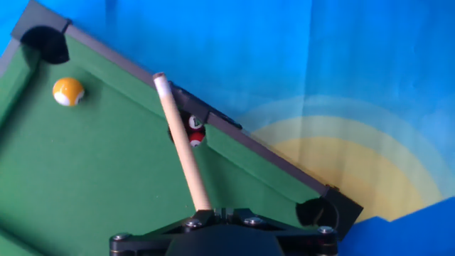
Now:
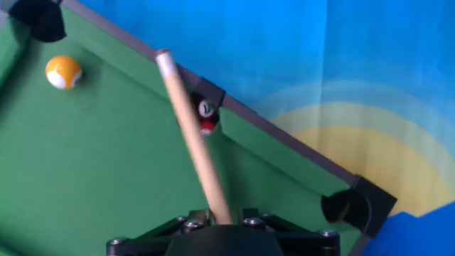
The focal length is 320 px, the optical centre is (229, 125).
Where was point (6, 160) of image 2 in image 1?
[19, 167]
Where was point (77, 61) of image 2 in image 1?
[80, 82]
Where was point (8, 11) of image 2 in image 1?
[19, 39]
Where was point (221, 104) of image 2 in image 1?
[206, 122]
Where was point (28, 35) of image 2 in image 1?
[37, 59]
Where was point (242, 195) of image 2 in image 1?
[226, 201]
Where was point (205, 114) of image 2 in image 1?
[195, 126]
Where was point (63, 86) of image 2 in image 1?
[68, 104]
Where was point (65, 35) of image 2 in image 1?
[68, 59]
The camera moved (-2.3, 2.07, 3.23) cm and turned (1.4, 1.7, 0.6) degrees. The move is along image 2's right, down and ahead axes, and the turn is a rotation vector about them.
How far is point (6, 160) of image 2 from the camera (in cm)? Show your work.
Same point in image 1: (19, 167)
Lens distortion: small
Without the rotation = (19, 167) rotated by (-1.4, -1.7, -0.6) degrees = (5, 178)
Disparity in y = 178 − 160 = 18 px
Pixels from centre = 178 − 125 = 53 px
Depth = (focal length × move down − pixels from centre × move ahead) ÷ disparity = (320 × 2.07 − 53 × 3.23) ÷ 18 = (662.4 − 171.19) ÷ 18 = 491.21 ÷ 18 = 27.3 cm
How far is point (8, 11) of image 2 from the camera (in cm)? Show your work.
Same point in image 1: (19, 39)
Lens distortion: small
Without the rotation = (19, 39) rotated by (-1.4, -1.7, -0.6) degrees = (6, 48)
Disparity in y = 48 − 11 = 37 px
Pixels from centre = 48 − 125 = -77 px
Depth = (focal length × move down − pixels from centre × move ahead) ÷ disparity = (320 × 2.07 − (-77) × 3.23) ÷ 37 = (662.4 − (-248.71)) ÷ 37 = 911.11 ÷ 37 = 24.6 cm
